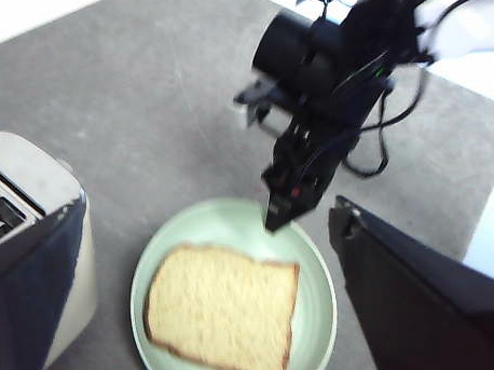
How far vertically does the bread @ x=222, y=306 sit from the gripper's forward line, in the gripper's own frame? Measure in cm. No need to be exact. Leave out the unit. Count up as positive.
-29
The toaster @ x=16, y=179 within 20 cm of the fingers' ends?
No.
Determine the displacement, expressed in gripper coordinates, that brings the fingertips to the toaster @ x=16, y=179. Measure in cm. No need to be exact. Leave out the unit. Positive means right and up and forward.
[-16, -13, 26]
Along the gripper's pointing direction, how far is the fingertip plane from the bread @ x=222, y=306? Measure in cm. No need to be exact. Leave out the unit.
29
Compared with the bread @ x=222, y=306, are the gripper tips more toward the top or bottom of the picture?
Top.
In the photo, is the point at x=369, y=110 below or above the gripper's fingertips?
Above.
